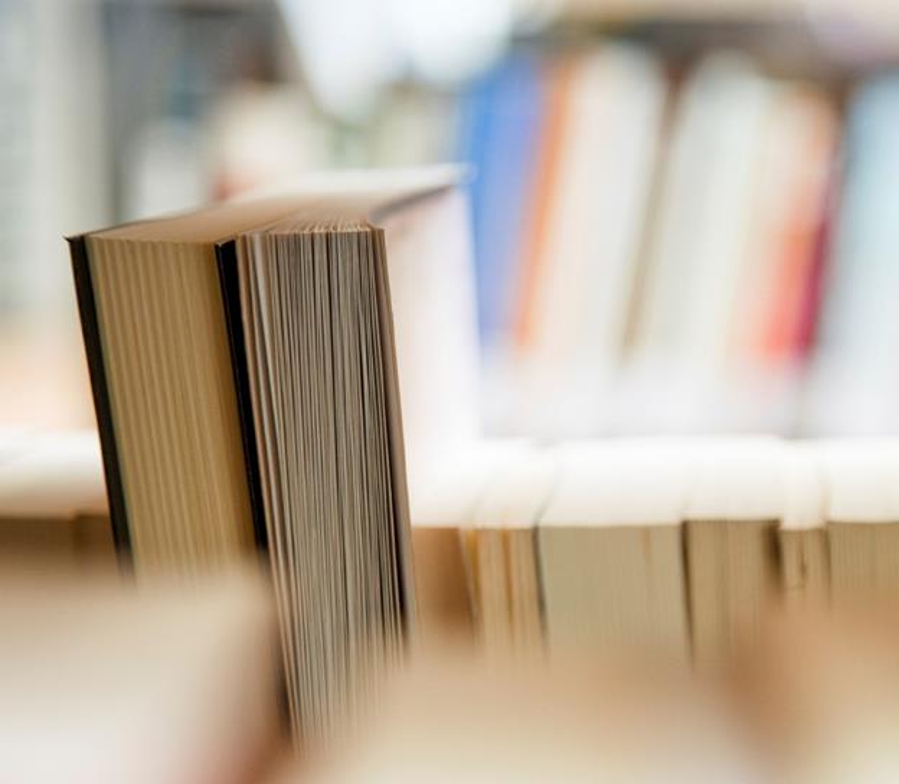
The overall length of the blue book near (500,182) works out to 19.0 centimeters.
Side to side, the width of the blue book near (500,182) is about 3.8 centimeters.
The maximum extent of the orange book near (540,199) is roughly 18.9 centimeters.
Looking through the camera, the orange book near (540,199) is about 115.1 centimeters away.
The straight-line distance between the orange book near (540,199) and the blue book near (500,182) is 2.9 centimeters.
